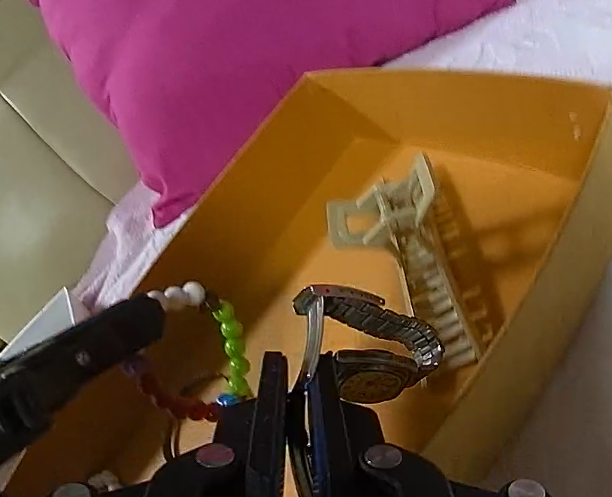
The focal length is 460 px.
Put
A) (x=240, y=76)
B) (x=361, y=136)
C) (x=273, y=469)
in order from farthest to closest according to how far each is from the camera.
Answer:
1. (x=240, y=76)
2. (x=361, y=136)
3. (x=273, y=469)

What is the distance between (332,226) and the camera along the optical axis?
0.651 ft

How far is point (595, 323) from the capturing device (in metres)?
0.153

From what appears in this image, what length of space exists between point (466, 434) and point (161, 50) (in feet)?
1.155

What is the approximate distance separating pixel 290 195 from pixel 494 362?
20.4 cm

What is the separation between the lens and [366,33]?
34.9 cm

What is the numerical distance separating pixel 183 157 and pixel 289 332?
20.3 centimetres

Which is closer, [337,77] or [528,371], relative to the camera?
[528,371]

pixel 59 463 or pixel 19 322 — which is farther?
pixel 19 322

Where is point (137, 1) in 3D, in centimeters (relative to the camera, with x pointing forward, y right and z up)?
(34.5, -14.6, 21.8)

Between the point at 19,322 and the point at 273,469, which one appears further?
the point at 19,322

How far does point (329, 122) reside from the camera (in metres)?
0.297

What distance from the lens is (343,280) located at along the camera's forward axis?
9.60 inches

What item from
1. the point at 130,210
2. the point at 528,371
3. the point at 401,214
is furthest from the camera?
the point at 130,210

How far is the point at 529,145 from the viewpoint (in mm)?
193

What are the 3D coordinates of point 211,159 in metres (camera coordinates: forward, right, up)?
(0.382, -0.080, 0.075)

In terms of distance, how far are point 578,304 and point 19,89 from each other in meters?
0.581

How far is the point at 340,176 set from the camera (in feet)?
0.981

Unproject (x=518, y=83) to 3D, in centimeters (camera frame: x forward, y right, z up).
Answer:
(16.6, 8.7, 6.7)

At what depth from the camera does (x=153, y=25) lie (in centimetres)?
34.2

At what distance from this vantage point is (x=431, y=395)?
0.573 ft

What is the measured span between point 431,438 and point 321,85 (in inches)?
9.06

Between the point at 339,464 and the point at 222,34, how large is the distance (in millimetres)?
343
